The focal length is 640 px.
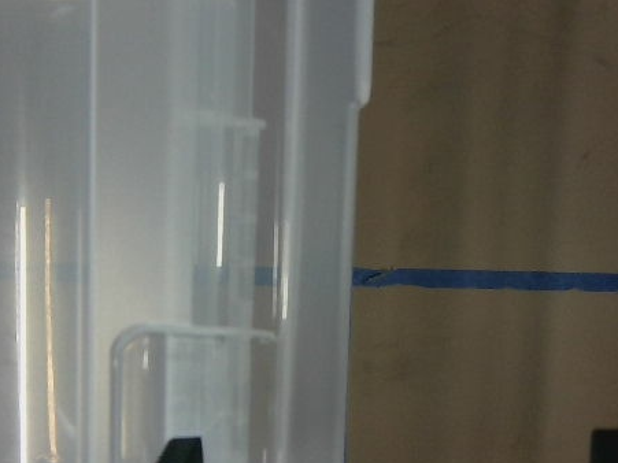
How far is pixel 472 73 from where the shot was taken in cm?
31.5

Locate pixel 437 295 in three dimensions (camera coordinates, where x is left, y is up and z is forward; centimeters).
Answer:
(-6.7, -3.3, 33.0)

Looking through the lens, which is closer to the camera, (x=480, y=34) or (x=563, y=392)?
(x=480, y=34)

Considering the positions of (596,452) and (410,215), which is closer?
(596,452)

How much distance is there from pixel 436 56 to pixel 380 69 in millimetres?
29

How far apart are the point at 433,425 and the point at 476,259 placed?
92 mm

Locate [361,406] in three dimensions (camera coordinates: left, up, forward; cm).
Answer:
(-2.8, -9.3, 33.9)

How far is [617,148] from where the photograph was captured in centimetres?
31.7

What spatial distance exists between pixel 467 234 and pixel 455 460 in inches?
4.83

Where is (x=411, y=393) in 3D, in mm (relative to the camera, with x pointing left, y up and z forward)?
(-55, -86, 337)

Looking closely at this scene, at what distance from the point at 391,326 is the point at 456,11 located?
6.44 inches

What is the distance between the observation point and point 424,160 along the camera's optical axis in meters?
0.321

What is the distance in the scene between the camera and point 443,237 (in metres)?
0.326

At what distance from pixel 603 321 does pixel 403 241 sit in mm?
114

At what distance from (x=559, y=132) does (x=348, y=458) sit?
0.204 m

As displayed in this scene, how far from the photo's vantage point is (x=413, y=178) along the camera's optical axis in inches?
12.70

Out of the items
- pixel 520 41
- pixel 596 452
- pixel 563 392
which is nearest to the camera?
pixel 596 452

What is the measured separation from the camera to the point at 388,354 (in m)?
0.335

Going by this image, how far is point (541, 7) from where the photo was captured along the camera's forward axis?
12.17 inches

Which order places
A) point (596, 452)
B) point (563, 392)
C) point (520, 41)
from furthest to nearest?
point (563, 392)
point (520, 41)
point (596, 452)

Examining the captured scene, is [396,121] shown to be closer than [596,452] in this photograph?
No

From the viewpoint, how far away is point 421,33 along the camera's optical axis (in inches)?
12.33

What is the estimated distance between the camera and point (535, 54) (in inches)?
12.29
